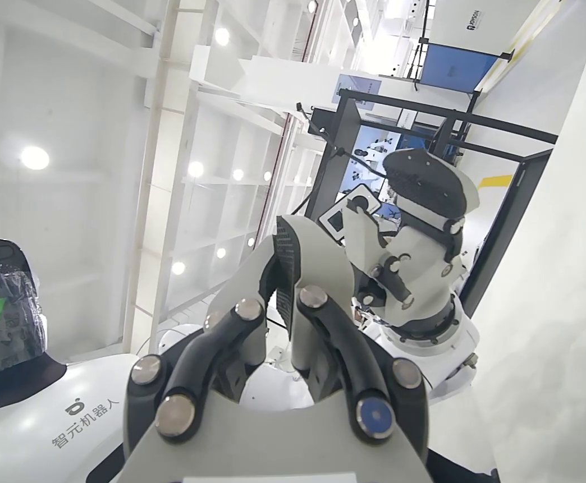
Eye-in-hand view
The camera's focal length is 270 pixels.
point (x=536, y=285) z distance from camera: 0.36 m
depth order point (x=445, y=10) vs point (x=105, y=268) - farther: Point (x=105, y=268)
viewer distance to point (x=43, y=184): 2.45 m
